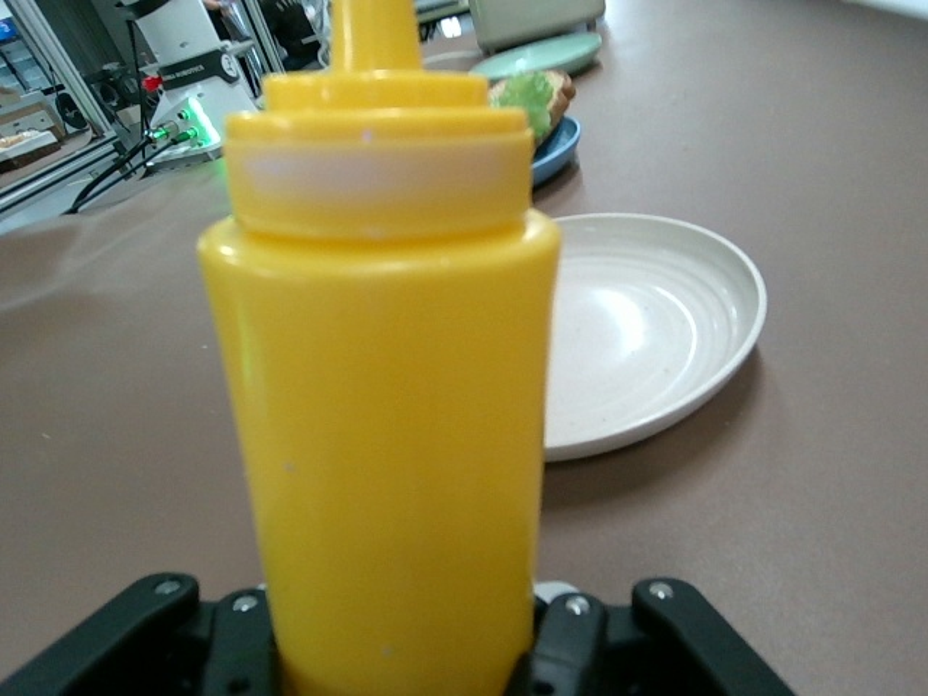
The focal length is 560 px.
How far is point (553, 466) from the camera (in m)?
0.236
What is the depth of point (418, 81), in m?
0.063
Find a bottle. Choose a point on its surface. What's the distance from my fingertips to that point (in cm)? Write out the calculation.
Where the fingertips would meet: at (430, 554), depth ≈ 16.4 cm
Bottle: at (379, 271), depth ≈ 6.0 cm
Ahead = object depth - fingertip depth = 6.0 - 16.4 = -10.4 cm
Right of the fingertips ≈ 0.1 cm
Down from the fingertips ≈ -6.8 cm
Total distance = √(ahead² + right² + down²) = √((-10.4)² + 0.1² + (-6.8)²) = 12.4 cm
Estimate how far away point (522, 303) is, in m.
0.070
